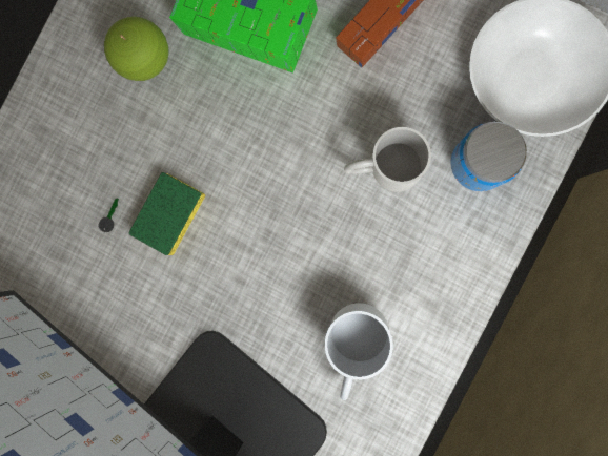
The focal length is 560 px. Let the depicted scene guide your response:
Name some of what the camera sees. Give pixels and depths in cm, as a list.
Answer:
- mug (396, 160): 74.6 cm
- key (108, 221): 78.7 cm
- jar (488, 157): 64.4 cm
- bowl (543, 65): 72.9 cm

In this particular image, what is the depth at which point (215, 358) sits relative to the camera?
0.758m

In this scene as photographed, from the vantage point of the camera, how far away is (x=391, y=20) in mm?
721

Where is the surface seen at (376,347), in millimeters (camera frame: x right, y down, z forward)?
(95, 158, 741)

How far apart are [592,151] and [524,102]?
92.5cm

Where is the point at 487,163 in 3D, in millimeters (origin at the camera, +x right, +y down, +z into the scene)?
(213, -75, 643)

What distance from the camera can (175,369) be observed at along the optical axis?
2.506ft

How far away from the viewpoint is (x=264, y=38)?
0.713 m

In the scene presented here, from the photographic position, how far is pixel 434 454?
1524mm

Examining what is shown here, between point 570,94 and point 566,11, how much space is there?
104 mm

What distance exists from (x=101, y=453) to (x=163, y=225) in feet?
1.047

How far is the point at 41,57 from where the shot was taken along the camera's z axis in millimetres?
810

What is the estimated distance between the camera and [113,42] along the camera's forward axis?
0.720 meters

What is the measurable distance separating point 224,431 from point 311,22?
562 millimetres

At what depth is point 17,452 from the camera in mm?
444
